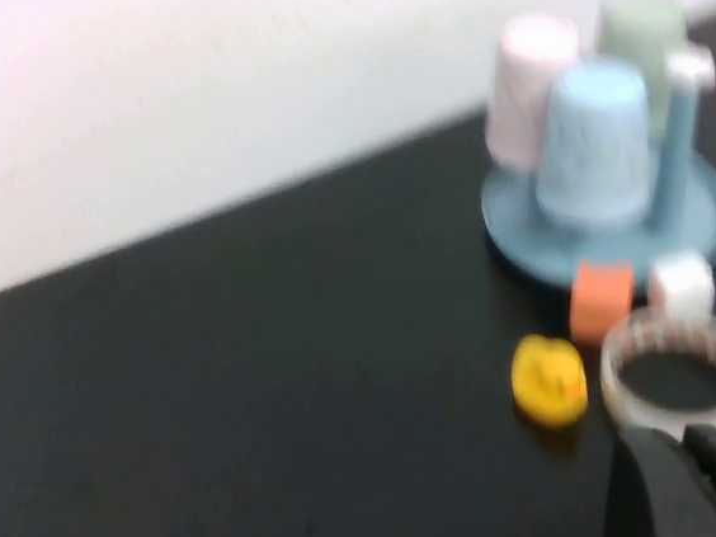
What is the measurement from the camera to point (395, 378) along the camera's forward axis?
0.524 metres

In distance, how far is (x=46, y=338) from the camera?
584 millimetres

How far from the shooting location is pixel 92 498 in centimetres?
47.7

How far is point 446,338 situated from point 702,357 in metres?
0.172

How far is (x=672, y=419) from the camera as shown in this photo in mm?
481

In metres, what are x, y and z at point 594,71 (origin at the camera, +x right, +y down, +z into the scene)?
(0.156, -0.129, 0.510)

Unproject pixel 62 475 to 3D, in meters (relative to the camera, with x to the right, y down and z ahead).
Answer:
(-0.186, 0.131, 0.492)

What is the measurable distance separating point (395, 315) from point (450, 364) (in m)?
0.062

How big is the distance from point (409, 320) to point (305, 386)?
0.093 metres

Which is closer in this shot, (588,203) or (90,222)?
(588,203)

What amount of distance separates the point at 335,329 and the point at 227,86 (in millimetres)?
219

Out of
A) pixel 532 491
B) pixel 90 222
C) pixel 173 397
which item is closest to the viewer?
pixel 532 491

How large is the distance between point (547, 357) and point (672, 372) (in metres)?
0.090

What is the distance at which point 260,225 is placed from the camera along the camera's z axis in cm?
66.0

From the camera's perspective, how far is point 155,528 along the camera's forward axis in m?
0.458

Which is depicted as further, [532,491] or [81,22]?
[81,22]

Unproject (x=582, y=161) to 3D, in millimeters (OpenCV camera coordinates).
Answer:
(149, -71, 513)

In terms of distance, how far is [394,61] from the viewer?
69.3 cm

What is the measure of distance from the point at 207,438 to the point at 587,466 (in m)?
0.239

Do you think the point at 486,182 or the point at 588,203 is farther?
the point at 486,182

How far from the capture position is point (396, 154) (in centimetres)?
71.7

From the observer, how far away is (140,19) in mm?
568

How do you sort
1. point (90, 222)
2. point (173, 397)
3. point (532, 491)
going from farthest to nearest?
point (90, 222), point (173, 397), point (532, 491)
